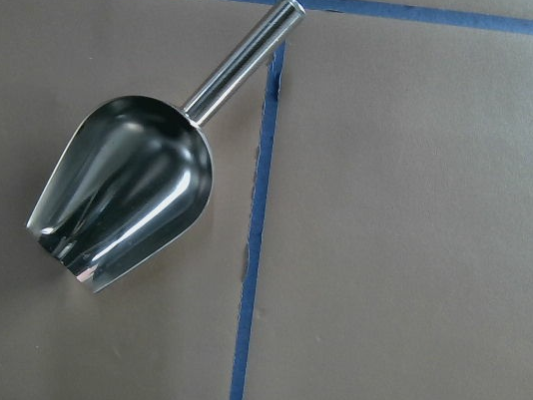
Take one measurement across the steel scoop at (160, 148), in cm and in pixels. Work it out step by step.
Physical size: about 23.5 cm
Endpoints: (54, 256), (301, 8)
Apparent size = sqrt((301 - 54)^2 + (256 - 8)^2) = 350 px
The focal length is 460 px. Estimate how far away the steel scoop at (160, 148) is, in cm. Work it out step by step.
Depth = focal length * physical size / apparent size = 460 * 23.5 / 350 = 30.9 cm
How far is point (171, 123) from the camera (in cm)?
29.7
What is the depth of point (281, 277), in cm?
34.5
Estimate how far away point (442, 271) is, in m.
0.343
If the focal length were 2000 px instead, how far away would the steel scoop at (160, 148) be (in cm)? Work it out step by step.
Depth = focal length * physical size / apparent size = 2000 * 23.5 / 350 = 134.3 cm
